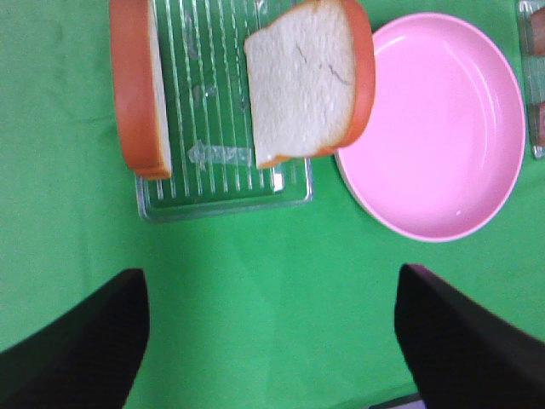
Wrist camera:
Distance from the fingertips to the plate at (432,168): 34.7 centimetres.
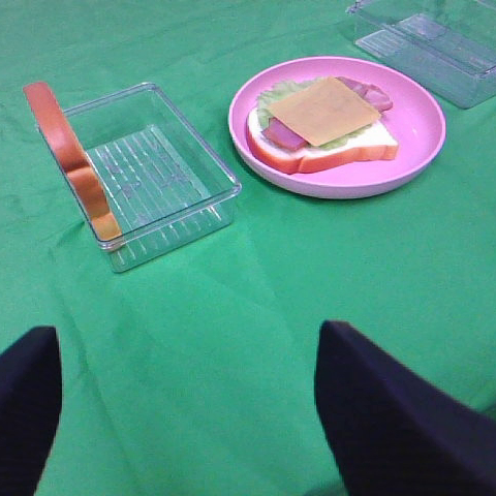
Distance from the fingertips to the sandwich at (317,124): 42.4 centimetres.
